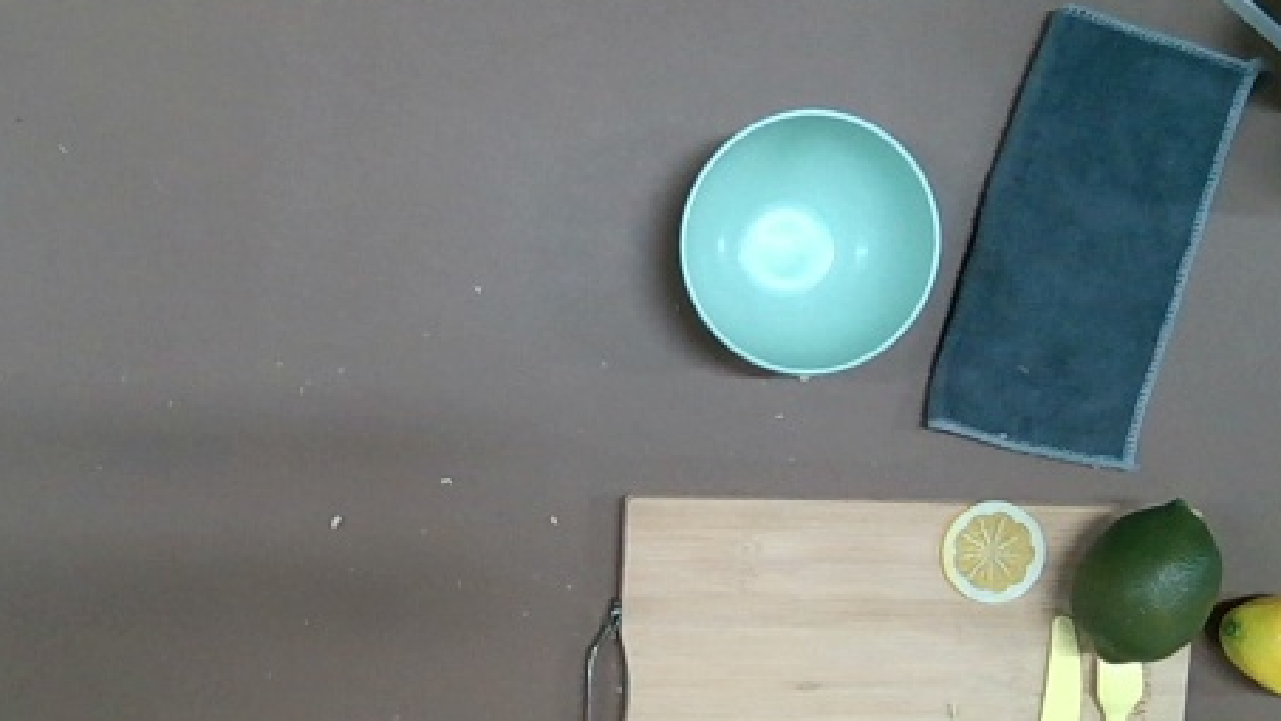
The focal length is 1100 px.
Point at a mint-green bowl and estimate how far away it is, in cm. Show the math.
Position in the image: (810, 219)
Opposite edges: (811, 111), (811, 374)
Size in the image = 374 - 111 = 263 px
True size: about 13.5 cm
Depth = focal length * true size / size in the image = 1100 * 13.5 / 263 = 56.5 cm
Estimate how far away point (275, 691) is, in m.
0.624
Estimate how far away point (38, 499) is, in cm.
61.0
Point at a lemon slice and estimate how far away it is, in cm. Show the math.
Position in the image: (993, 549)
Opposite edges: (993, 501), (993, 603)
Size in the image = 603 - 501 = 102 px
True size: about 5.8 cm
Depth = focal length * true size / size in the image = 1100 * 5.8 / 102 = 62.5 cm
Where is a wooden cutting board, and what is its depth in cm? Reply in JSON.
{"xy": [804, 651], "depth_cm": 61.7}
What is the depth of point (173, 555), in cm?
61.5
